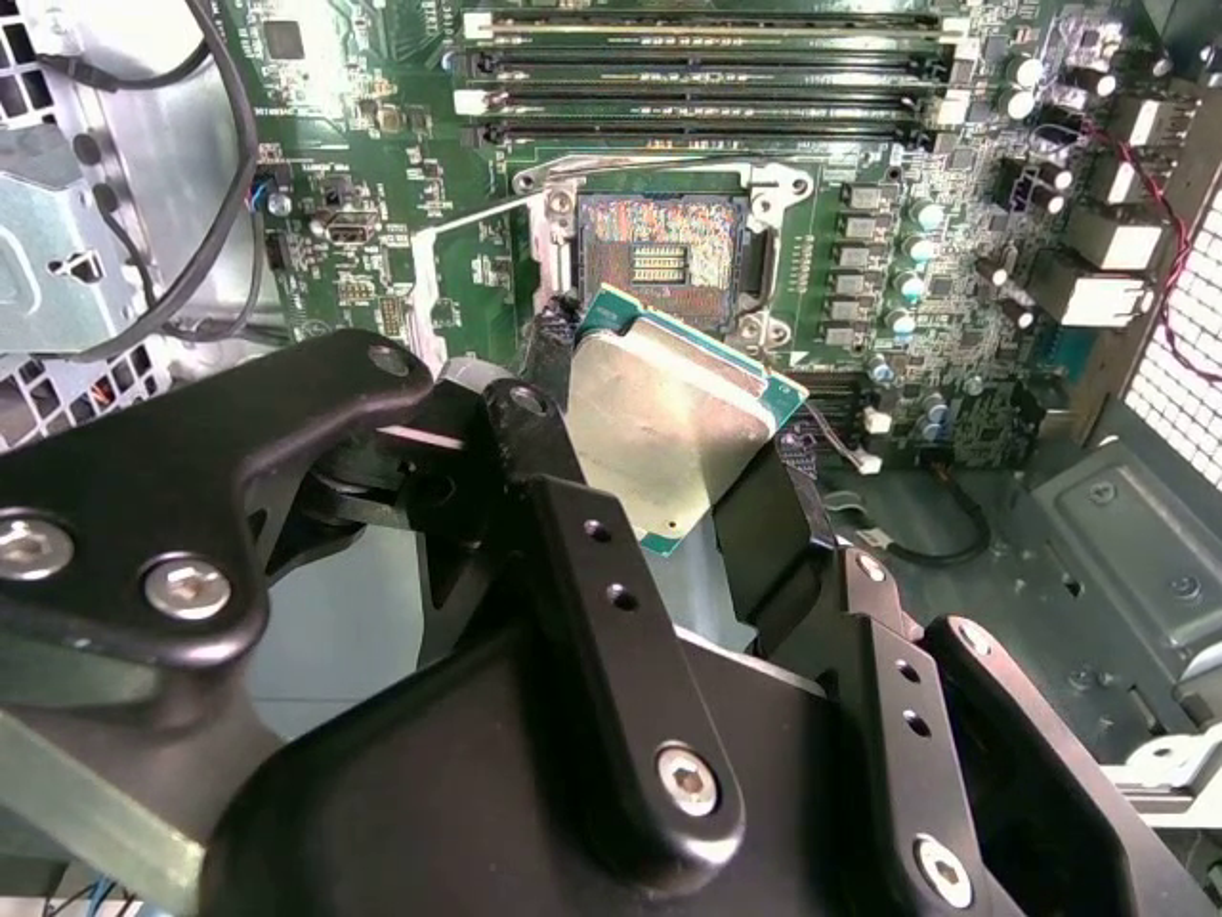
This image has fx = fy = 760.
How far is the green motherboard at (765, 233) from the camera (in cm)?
25.5
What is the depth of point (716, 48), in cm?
23.4
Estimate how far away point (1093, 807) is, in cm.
8.7
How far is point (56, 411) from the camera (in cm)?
25.5
